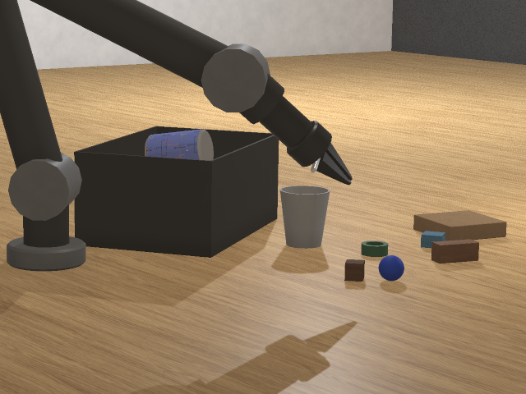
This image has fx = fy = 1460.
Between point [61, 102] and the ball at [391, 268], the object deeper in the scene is point [61, 102].
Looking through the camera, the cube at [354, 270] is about 2.38 metres away.
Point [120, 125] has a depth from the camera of 4.23 metres.
